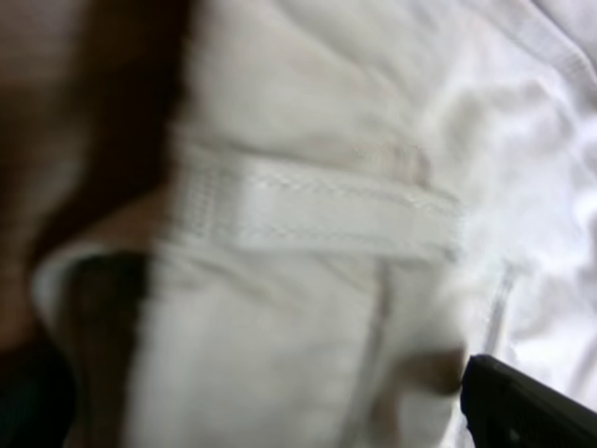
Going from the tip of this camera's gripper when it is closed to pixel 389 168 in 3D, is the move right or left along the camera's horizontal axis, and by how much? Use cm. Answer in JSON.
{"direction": "right", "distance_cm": 3.6}

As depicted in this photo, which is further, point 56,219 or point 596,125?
point 596,125

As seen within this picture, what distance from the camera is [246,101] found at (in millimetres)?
103

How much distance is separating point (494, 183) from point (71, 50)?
0.150 meters

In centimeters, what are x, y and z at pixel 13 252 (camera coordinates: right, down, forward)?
(-6.2, 0.6, 8.3)

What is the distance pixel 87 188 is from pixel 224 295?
0.135 ft

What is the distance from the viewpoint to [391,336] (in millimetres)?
132

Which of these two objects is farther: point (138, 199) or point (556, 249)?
point (556, 249)

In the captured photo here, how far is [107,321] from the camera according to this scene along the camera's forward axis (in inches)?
3.57

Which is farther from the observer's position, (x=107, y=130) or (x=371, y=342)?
(x=371, y=342)

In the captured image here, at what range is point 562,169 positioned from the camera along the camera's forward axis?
190 millimetres

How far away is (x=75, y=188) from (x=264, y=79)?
0.176ft

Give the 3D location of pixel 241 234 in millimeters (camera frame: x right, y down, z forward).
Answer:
(-14, 3, 101)

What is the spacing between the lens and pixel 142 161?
0.094m

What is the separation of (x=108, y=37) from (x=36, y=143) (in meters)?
0.027

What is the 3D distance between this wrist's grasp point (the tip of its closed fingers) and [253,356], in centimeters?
1.5

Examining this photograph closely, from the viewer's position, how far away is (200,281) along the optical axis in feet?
0.321

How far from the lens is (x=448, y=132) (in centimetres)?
14.7

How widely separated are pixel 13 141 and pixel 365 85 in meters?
0.095

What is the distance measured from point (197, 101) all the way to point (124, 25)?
2.2cm

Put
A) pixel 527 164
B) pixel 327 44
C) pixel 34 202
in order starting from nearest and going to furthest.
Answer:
pixel 34 202 → pixel 327 44 → pixel 527 164

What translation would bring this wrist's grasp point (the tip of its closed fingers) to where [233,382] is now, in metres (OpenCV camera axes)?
(-0.011, 0.008, 0.011)

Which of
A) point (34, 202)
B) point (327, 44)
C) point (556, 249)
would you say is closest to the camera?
point (34, 202)

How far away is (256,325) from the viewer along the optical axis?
0.108 m

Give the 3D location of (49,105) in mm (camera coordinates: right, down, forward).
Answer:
(-52, -25, 81)

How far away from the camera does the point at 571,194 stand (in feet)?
0.646
